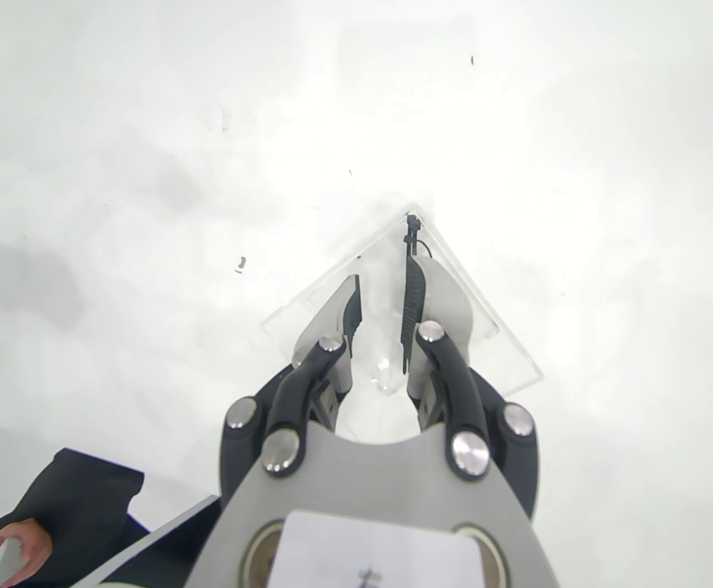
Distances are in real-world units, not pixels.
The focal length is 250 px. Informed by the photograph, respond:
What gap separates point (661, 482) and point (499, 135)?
0.750ft

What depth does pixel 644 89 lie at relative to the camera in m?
0.112

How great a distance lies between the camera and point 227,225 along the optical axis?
15.3cm

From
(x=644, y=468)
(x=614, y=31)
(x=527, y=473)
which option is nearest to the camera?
(x=527, y=473)

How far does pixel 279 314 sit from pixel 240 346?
0.039 metres

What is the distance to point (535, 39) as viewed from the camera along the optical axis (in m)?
0.114

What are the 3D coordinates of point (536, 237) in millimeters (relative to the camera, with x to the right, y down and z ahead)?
(84, -20, 131)

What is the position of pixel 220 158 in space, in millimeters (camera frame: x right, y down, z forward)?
(-92, -68, 145)

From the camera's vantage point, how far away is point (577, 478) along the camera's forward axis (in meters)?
0.157

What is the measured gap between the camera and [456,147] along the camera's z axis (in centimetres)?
12.8

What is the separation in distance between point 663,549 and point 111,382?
1.347 feet

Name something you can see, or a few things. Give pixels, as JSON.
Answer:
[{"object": "small black zip tie", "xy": [414, 228]}, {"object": "clear square plate", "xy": [490, 333]}]

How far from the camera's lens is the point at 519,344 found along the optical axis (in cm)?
14.5

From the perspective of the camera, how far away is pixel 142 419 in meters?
0.199

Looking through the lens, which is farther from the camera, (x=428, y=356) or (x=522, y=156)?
(x=522, y=156)

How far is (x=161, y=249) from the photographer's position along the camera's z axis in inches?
6.41

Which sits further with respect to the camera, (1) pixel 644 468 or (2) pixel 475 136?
(1) pixel 644 468

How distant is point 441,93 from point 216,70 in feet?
0.400
